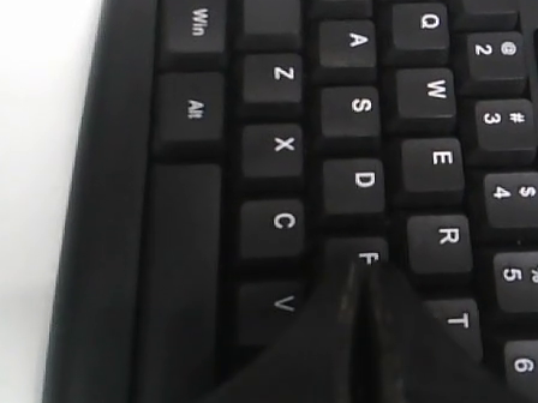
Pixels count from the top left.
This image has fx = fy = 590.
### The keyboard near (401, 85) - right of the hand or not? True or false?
true

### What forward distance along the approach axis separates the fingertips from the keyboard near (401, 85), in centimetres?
4.4 cm

